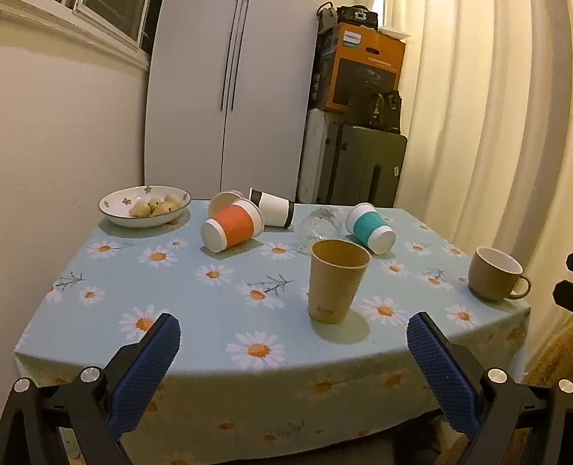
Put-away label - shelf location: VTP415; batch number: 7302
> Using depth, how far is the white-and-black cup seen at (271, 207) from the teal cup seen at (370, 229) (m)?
0.191 m.
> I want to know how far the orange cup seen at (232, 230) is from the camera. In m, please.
0.445 m.
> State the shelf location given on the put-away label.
The shelf location is VTP415.
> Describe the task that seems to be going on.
A gripper seems to be about to pick up or arrange cups on the table.
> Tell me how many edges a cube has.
A cube has twelve edges.
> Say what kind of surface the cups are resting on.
A cloth-covered table
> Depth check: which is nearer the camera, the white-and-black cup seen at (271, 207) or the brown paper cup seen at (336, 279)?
The brown paper cup.
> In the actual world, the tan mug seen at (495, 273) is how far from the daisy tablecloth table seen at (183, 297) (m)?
0.469 m.
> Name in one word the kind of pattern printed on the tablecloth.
Floral
